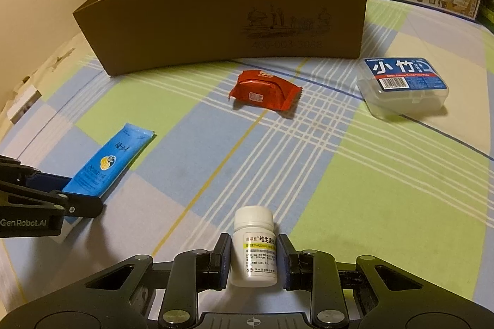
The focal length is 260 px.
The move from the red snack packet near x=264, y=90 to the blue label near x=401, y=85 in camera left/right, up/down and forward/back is 12.2 cm right, 0.2 cm up and 3.7 cm back.
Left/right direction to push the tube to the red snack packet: right.
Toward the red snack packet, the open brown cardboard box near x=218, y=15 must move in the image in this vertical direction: down.
